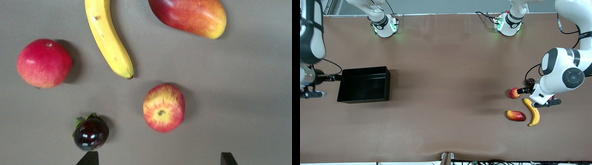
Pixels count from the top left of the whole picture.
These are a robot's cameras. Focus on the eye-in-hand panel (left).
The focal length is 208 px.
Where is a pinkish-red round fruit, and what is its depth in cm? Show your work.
Position in the image: (44, 63)
Endpoints: (26, 82), (62, 46)
Span in the image = √((62 - 26)² + (82 - 46)²) = 51 px
Real span ≈ 7.8 cm
Depth = focal length × real span / span in the image = 208 × 7.8 / 51 = 31.8 cm
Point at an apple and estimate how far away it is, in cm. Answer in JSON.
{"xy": [163, 108], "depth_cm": 31.3}
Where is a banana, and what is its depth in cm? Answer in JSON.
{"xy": [101, 5], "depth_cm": 30.9}
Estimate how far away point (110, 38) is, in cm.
32.1
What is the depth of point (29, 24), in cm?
36.1
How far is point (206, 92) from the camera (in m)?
0.366
